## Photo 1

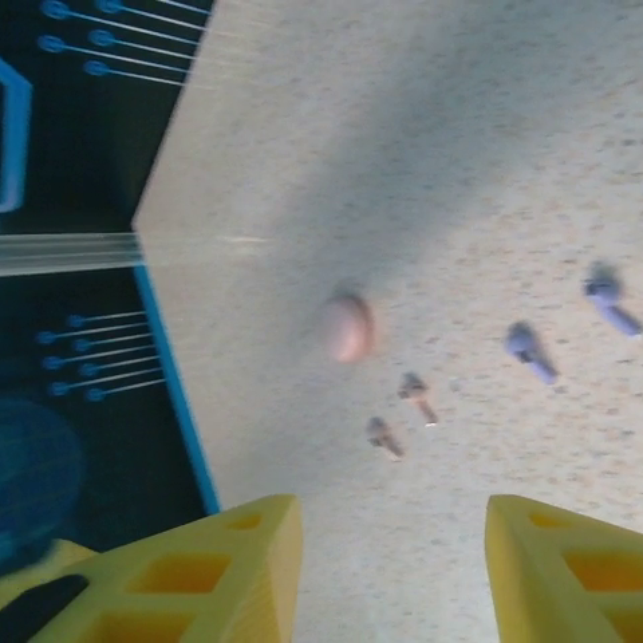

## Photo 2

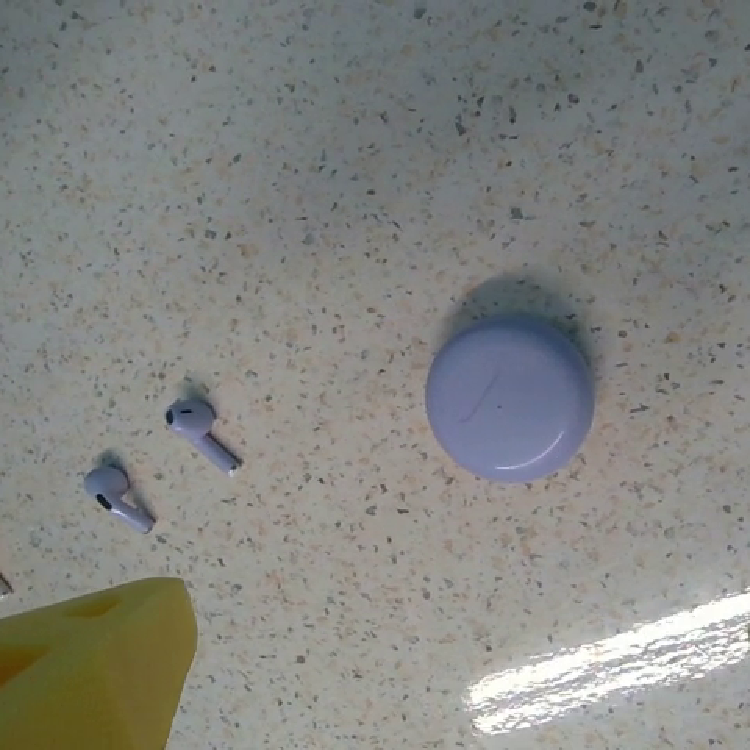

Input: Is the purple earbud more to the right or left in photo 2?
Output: Left
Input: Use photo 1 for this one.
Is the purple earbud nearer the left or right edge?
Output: Right
